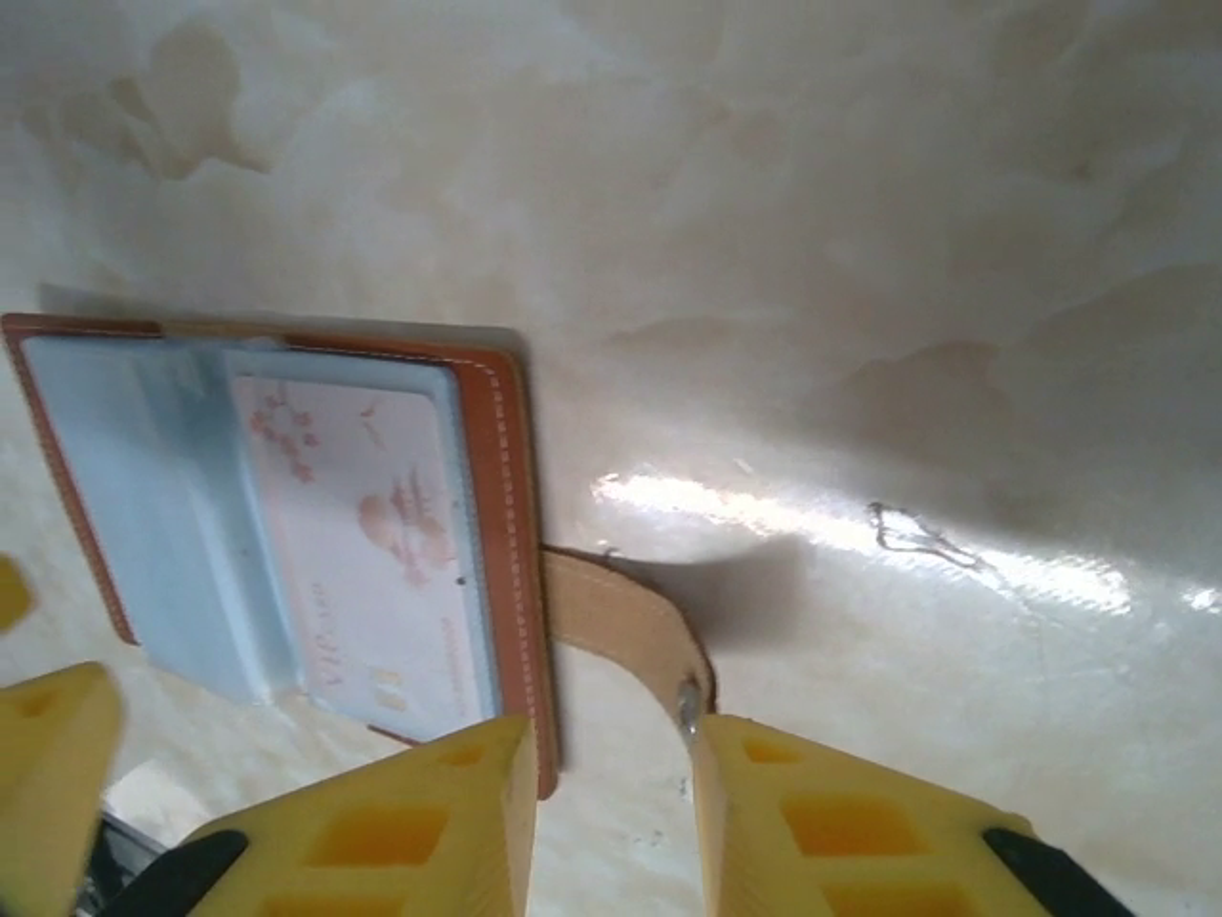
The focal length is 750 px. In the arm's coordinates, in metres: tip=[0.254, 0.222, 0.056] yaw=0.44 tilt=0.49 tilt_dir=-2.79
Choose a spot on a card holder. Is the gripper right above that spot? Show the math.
Card holder: pixel (512, 497)
Spot straight below the gripper: (743, 571)
Error right in the picture ≈ -0.045 m
Error up in the picture ≈ 0.007 m
Picture right, in the arm's axes = (cos(yaw), sin(yaw)) = (cos(0.44), sin(0.44)) = (0.905, 0.426)
Picture up, in the arm's axes = (-sin(yaw), cos(yaw)) = (-0.426, 0.905)
Move = error right · picture right + error up · picture up = -0.045 · (0.905, 0.426) + 0.007 · (-0.426, 0.905) = (-0.044, -0.013) m
Goal = tip + move = (0.254, 0.222) + (-0.044, -0.013) = (0.210, 0.209) m
Length of the move = √((-0.044)² + (-0.013)²) = 0.046 m
Lined up (within 0.02 m)? 0.046 ≥ 0.02, so no
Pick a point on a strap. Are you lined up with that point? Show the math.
Strap: pixel (621, 612)
Spot straight below the gripper: (743, 571)
Error right in the picture ≈ -0.024 m
Error up in the picture ≈ -0.015 m
Picture right, in the arm's axes = (cos(yaw), sin(yaw)) = (cos(0.44), sin(0.44)) = (0.905, 0.426)
Picture up, in the arm's axes = (-sin(yaw), cos(yaw)) = (-0.426, 0.905)
Move = error right · picture right + error up · picture up = -0.024 · (0.905, 0.426) + (-0.015) · (-0.426, 0.905) = (-0.015, -0.024) m
Goal = tip + move = (0.254, 0.222) + (-0.015, -0.024) = (0.239, 0.198) m
Length of the move = √((-0.015)² + (-0.024)²) = 0.028 m
Lined up (within 0.02 m)? 0.028 ≥ 0.02, so no
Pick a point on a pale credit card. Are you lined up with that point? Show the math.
Pale credit card: pixel (373, 554)
Spot straight below the gripper: (743, 571)
Error right in the picture ≈ -0.078 m
Error up in the picture ≈ -0.012 m (as if seen from straight overhead; perspective puts the point's pixel above the landing spot)
Picture right, in the arm's axes = (cos(yaw), sin(yaw)) = (cos(0.44), sin(0.44)) = (0.905, 0.426)
Picture up, in the arm's axes = (-sin(yaw), cos(yaw)) = (-0.426, 0.905)
Move = error right · picture right + error up · picture up = -0.078 · (0.905, 0.426) + (-0.012) · (-0.426, 0.905) = (-0.065, -0.044) m
Goal = tip + move = (0.254, 0.222) + (-0.065, -0.044) = (0.189, 0.178) m
Length of the move = √((-0.065)² + (-0.044)²) = 0.078 m
Lined up (within 0.02 m)? 0.078 ≥ 0.02, so no
